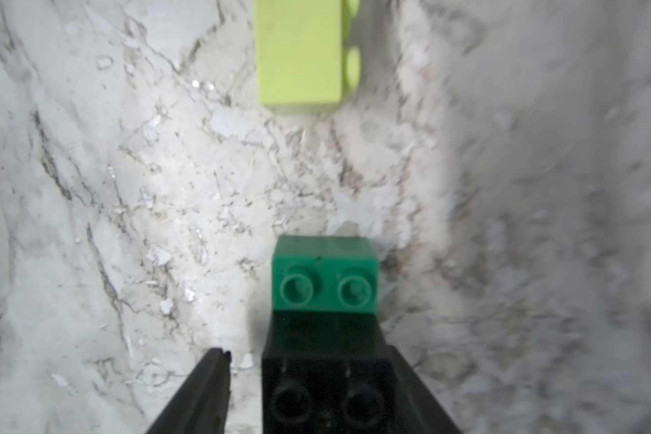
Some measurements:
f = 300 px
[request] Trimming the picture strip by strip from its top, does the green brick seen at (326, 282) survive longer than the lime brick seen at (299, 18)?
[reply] yes
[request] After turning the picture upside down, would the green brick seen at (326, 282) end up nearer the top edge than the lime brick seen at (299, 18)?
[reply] yes
